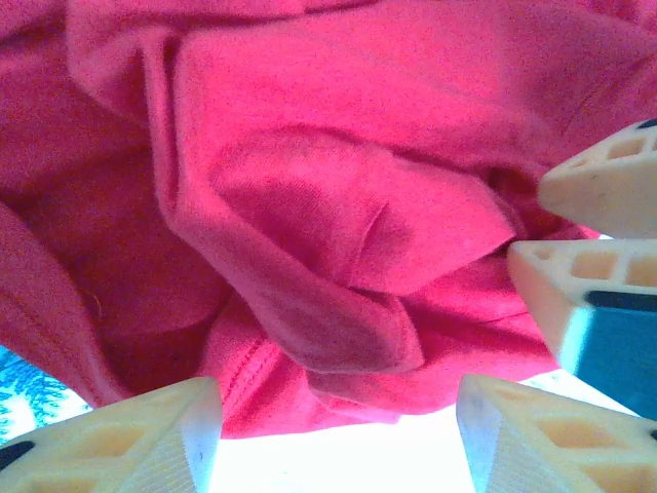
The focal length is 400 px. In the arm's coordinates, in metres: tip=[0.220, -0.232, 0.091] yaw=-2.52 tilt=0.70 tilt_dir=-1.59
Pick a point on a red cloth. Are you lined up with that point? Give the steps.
Red cloth: at (270, 197)
Spot straight below the gripper: (266, 354)
Error right in the image ≈ -0.010 m
Error up in the image ≈ 0.050 m
Image right, in the arm's axes = (cos(yaw), sin(yaw)) = (cos(-2.52), sin(-2.52)) = (-0.813, -0.582)
Image up, in the arm's axes = (-sin(yaw), cos(yaw)) = (0.582, -0.813)
Move = error right * image right + error up * image up = -0.010 * (-0.813, -0.582) + 0.050 * (0.582, -0.813) = (0.037, -0.035) m
Target = tip + move = (0.220, -0.232) + (0.037, -0.035) = (0.257, -0.267) m
Distance to move = sqrt(0.037^2 + (-0.035)^2) = 0.051 m
Lined up (within 0.02 m)? 0.051 >= 0.02, so no
